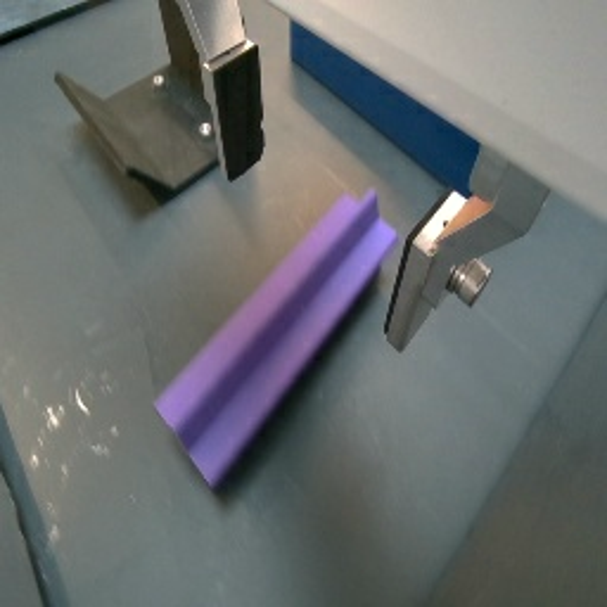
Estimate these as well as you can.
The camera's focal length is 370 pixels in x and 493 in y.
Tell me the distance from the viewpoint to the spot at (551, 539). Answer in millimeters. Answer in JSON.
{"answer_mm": 146}
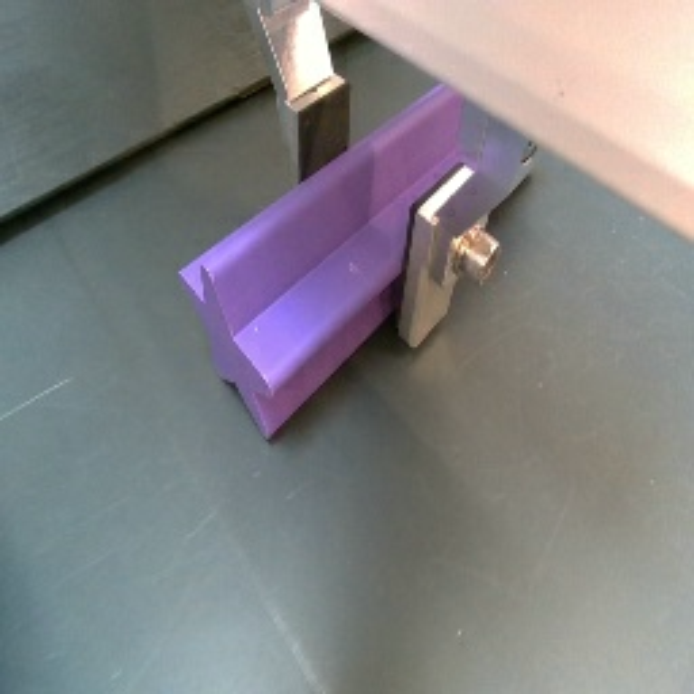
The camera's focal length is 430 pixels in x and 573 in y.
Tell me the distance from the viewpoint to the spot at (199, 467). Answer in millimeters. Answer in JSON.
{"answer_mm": 122}
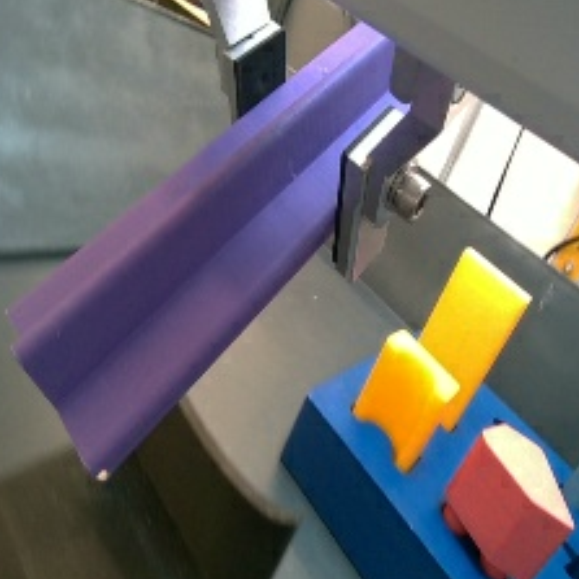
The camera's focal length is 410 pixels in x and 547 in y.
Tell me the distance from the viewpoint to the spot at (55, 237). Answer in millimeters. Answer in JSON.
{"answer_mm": 339}
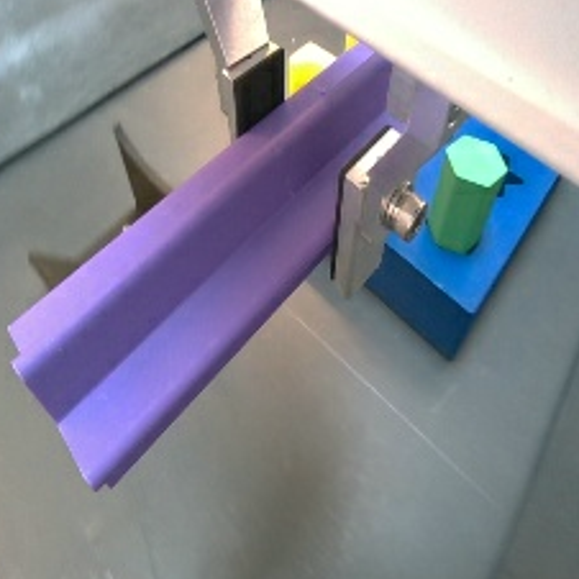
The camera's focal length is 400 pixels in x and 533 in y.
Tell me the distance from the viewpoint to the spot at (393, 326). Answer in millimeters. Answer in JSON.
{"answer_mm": 332}
